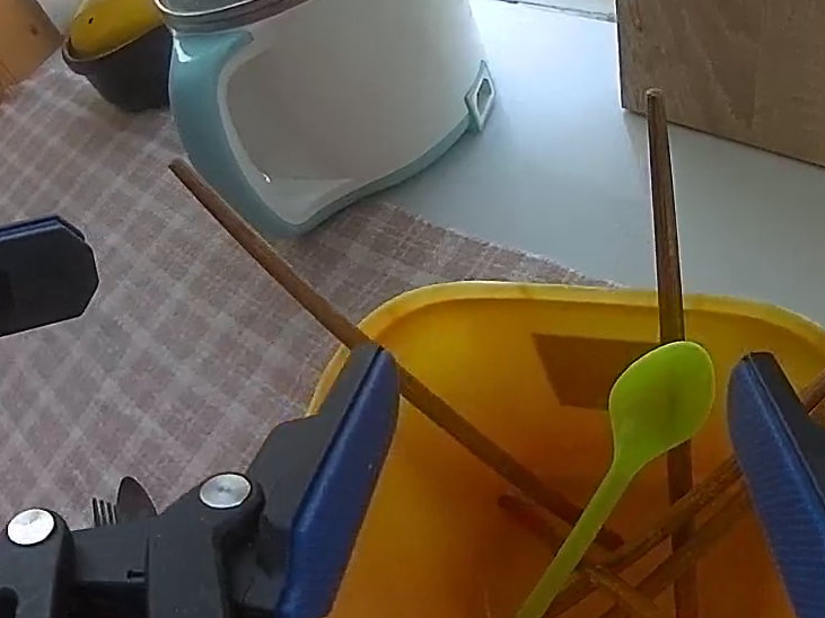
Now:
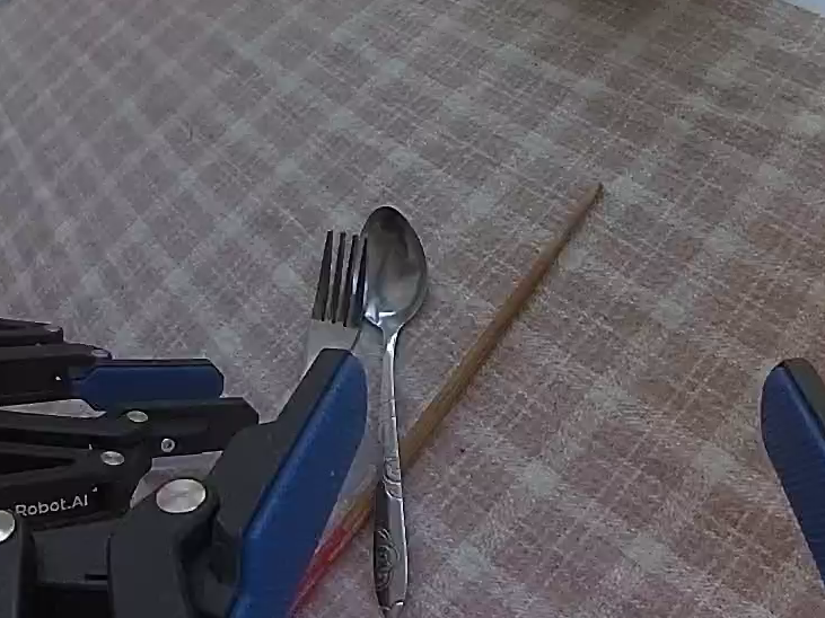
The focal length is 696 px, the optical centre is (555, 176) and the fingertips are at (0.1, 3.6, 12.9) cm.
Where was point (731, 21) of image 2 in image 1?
[402, 267]
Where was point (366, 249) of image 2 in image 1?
[119, 511]
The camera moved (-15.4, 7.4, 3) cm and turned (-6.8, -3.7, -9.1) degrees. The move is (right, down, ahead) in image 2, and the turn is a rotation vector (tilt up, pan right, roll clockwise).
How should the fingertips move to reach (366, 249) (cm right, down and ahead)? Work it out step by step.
In image 1: (119, 511)
Lens distortion: too large to triangulate
Estimated depth ≈ 28.4 cm
Right of the camera ≈ -8.0 cm
Down from the camera ≈ 3.1 cm
From the fingertips = (right, down, depth) − fingertips = (-8.0, 3.1, 28.4) − (0.1, 3.6, 12.9) = (-8.1, -0.5, 15.5) cm
Between the fingers? no
